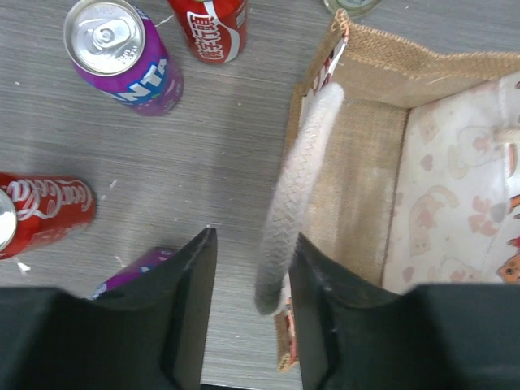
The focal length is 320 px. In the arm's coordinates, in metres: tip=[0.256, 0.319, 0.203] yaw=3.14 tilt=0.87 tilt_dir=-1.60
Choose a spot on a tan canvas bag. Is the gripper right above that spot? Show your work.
Tan canvas bag: at (387, 73)
Where the gripper would land: (248, 214)
Gap right in the image: about 0.094 m
Gap up in the image: about 0.103 m
Image right, in the arm's axes = (cos(yaw), sin(yaw)) = (cos(3.14), sin(3.14)) = (-1.000, 0.002)
Image up, in the arm's axes = (-sin(yaw), cos(yaw)) = (-0.002, -1.000)
Move = gap right * image right + gap up * image up = 0.094 * (-1.000, 0.002) + 0.103 * (-0.002, -1.000) = (-0.094, -0.103) m
New position = tip + move = (0.256, 0.319) + (-0.094, -0.103) = (0.162, 0.216) m
Distance to move = sqrt((-0.094)^2 + (-0.103)^2) = 0.139 m
Lined up (within 0.02 m)? 0.139 >= 0.02, so no
